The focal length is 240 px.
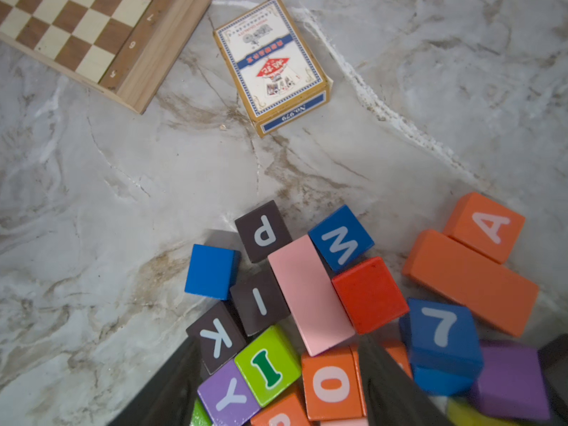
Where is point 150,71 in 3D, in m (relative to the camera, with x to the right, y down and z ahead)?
(-0.109, -0.107, 0.193)

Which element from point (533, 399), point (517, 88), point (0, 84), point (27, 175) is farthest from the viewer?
point (0, 84)

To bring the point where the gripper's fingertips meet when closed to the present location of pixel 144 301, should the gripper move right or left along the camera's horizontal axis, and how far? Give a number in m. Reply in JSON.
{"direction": "left", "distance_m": 0.100}

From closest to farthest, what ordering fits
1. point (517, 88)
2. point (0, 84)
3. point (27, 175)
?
point (517, 88) → point (27, 175) → point (0, 84)

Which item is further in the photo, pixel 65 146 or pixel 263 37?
pixel 65 146

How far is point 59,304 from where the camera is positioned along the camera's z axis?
18.1 cm

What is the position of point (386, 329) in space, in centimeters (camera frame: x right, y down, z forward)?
(6.2, 6.6, 14.8)

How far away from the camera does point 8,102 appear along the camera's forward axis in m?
0.229

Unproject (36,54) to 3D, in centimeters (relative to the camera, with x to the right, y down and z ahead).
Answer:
(-21.3, -12.7, 20.2)

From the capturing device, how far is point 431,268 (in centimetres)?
13.7

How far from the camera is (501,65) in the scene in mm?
170

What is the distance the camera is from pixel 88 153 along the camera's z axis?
20.4 centimetres

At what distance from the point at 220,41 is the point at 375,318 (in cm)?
20.8

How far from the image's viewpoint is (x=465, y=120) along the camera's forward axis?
0.545 feet

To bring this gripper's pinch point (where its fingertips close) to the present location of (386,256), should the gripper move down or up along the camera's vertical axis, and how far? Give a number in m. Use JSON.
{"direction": "up", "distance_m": 0.024}

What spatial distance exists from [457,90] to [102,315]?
29.8 centimetres

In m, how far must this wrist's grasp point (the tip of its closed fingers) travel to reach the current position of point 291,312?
0.048

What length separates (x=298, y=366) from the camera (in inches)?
5.35

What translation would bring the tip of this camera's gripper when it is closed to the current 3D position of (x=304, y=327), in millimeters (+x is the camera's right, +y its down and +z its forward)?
(13, 12, 44)

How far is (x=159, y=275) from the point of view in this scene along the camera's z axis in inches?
6.86

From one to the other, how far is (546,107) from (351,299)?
17.9 centimetres

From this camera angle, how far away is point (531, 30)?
0.172m

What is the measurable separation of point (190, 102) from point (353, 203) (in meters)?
0.153

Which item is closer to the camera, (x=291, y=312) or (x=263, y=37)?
(x=291, y=312)

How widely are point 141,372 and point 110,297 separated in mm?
55

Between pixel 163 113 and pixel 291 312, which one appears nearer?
pixel 291 312

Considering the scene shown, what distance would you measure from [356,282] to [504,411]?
92mm
